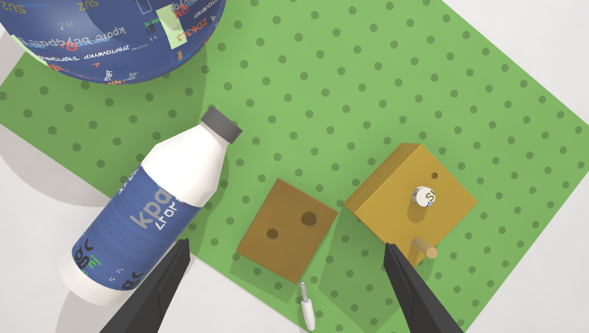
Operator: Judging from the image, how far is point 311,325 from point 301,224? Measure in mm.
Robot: about 91 millimetres
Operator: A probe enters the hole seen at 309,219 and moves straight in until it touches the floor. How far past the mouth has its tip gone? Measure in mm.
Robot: about 7 millimetres
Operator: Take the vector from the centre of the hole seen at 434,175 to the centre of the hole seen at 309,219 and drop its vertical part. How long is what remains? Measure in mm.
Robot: about 101 millimetres
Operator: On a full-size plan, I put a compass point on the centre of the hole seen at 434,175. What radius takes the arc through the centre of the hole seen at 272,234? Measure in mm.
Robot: about 134 millimetres
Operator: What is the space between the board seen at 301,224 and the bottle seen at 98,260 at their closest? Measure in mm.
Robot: about 40 millimetres
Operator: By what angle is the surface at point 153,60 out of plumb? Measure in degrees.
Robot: about 49°
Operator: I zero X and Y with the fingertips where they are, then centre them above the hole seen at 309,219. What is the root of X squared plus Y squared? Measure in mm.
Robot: about 29 millimetres
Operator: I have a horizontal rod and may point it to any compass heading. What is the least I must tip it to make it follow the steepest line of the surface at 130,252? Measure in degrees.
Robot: about 20°
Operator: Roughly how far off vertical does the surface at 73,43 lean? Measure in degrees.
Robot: about 47°
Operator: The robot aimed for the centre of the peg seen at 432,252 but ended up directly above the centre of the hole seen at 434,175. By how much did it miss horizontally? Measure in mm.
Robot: about 53 millimetres
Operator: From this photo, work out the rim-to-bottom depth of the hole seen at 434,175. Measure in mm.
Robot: about 3 millimetres
